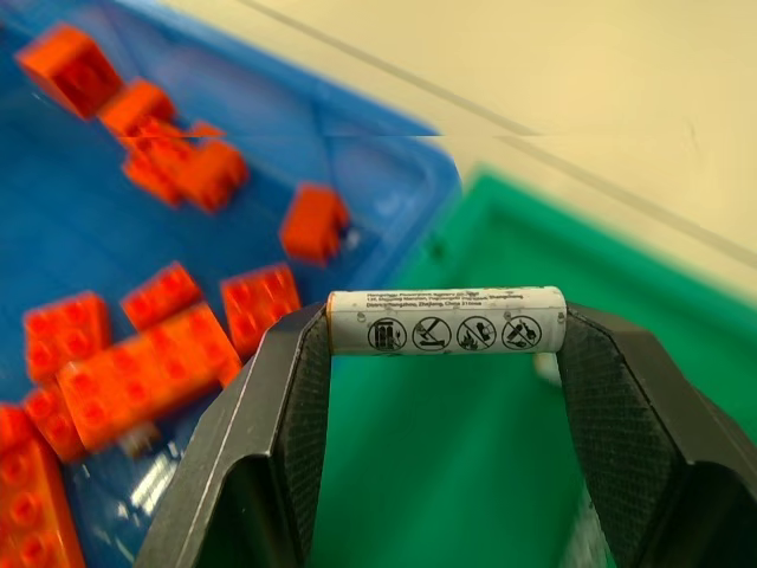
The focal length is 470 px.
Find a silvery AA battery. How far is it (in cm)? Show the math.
Location: (485, 320)
Edges: (329, 323), (566, 319)
Size in pixels = √((566 - 329)² + (323 - 319)²) = 237 px
Physical size ≈ 4.7 cm
Distance from the camera = focal length × physical size / size in pixels = 470 × 4.7 / 237 = 9.3 cm
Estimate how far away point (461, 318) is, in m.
0.091
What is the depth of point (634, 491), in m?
0.064
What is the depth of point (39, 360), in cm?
19.0
